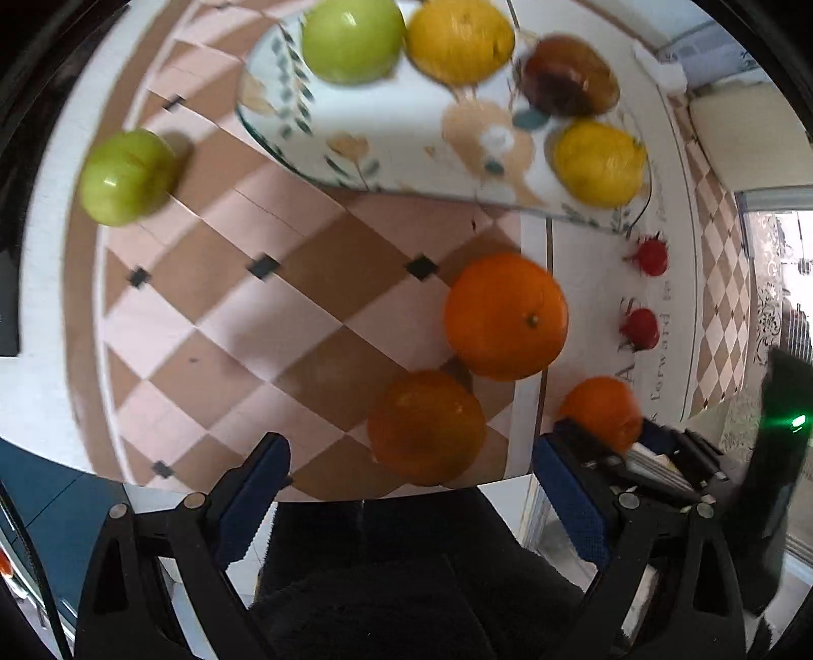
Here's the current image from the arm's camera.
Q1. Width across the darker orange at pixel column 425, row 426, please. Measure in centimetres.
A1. 5.2

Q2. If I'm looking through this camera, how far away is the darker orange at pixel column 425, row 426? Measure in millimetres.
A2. 122

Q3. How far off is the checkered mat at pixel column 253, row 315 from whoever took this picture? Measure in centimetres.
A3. 14.7

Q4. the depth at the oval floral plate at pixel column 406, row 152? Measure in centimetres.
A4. 14.2

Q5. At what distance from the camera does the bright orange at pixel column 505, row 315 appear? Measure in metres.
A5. 0.126

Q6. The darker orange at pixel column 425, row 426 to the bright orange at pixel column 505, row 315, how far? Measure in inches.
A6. 2.2

